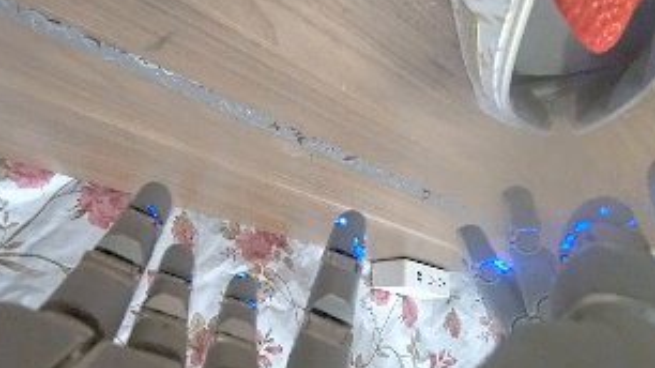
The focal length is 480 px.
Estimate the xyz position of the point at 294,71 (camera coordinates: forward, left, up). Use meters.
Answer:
(0.316, 0.023, 0.063)

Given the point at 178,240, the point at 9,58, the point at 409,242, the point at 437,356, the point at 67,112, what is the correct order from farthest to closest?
1. the point at 437,356
2. the point at 409,242
3. the point at 178,240
4. the point at 67,112
5. the point at 9,58

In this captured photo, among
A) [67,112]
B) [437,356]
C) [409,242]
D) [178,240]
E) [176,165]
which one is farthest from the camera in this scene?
[437,356]

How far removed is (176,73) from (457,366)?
80.9 centimetres

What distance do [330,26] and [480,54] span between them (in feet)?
0.289

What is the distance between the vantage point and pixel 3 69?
1.054ft

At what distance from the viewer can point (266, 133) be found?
15.66 inches

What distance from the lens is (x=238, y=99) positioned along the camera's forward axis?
348 millimetres

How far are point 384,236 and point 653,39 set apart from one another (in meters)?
0.454

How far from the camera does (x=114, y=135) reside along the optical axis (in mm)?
412

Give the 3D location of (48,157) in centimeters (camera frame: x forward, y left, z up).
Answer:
(46.4, 28.1, 2.4)

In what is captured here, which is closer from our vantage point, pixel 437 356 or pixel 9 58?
pixel 9 58

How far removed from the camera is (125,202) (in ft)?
1.794

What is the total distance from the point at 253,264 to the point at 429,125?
0.351 metres

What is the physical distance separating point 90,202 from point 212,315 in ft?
0.613

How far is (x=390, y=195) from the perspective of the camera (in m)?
0.523

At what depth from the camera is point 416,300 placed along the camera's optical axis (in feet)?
2.992

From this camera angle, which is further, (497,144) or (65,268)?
(65,268)

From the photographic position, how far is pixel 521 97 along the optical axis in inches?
11.66

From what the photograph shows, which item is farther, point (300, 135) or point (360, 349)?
point (360, 349)

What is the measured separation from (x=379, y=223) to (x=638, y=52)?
391mm

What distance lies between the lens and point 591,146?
39.9cm

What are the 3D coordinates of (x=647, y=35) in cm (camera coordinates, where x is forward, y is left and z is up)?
(24.7, -14.4, 6.0)
